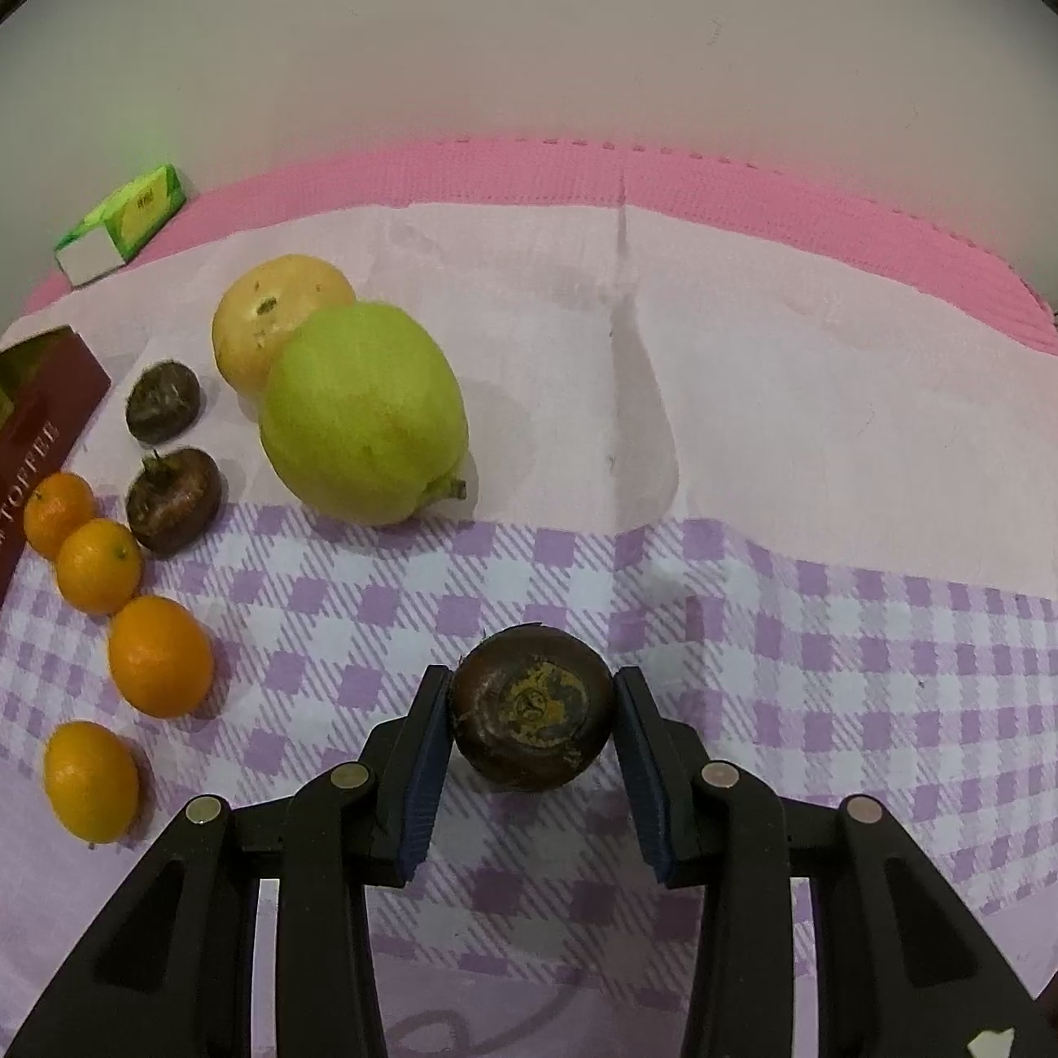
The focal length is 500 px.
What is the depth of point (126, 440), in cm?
18.7
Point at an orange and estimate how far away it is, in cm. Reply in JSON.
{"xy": [161, 659], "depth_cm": 11.2}
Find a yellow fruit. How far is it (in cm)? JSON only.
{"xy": [279, 291], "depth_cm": 16.1}
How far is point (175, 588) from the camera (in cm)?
15.3
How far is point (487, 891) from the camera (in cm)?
11.3
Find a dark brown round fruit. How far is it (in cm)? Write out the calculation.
Pixel: (532, 699)
Edges: (472, 765), (590, 647)
Size in the image = sqrt((590 - 472)**2 + (765 - 647)**2) = 167 px
Real size ~ 3.7 cm
Depth = focal length * real size / size in the image = 500 * 3.7 / 167 = 11.1 cm
